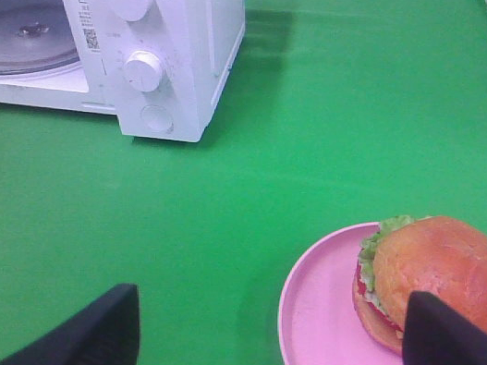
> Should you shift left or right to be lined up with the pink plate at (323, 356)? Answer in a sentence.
Relative to the end effector, the pink plate at (323, 356) falls on the right.
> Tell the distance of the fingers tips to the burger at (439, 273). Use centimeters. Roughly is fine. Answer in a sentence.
From the end effector fingertips to the burger at (439, 273) it is 22 cm.
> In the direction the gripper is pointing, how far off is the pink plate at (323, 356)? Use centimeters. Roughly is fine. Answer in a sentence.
Moving straight along its axis, the tool tip reaches the level of the pink plate at (323, 356) after 19 cm.
